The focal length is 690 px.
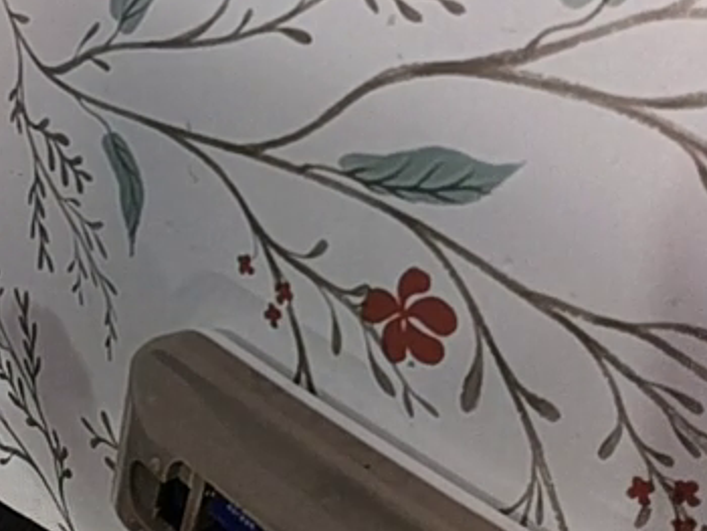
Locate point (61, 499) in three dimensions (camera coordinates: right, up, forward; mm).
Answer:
(-81, -67, 175)

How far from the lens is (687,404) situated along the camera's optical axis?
81 millimetres

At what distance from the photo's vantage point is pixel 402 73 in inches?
3.90

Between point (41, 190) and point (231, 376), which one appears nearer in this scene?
point (231, 376)

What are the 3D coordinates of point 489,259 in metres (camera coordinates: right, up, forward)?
(0.019, 0.001, 0.095)

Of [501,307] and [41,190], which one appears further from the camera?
[41,190]

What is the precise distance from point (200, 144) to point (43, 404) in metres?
0.096

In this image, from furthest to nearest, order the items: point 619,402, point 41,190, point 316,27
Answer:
point 41,190
point 316,27
point 619,402

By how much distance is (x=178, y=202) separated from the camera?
0.131 meters

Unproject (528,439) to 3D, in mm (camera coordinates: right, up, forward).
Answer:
(25, -25, 94)

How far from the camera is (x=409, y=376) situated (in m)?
0.105

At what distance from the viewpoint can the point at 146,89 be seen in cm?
13.3

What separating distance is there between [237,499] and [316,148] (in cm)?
5.7

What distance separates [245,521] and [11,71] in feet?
0.449

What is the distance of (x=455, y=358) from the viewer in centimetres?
10.0

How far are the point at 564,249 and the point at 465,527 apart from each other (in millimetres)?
39

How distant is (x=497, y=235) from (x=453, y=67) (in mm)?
24

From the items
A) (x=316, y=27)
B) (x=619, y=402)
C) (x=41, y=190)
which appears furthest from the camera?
(x=41, y=190)

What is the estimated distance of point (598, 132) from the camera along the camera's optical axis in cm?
8.4

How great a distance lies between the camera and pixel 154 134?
133 mm

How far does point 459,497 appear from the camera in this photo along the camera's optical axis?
101mm

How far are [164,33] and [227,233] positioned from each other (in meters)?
0.043

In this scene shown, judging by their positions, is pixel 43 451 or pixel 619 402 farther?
pixel 43 451
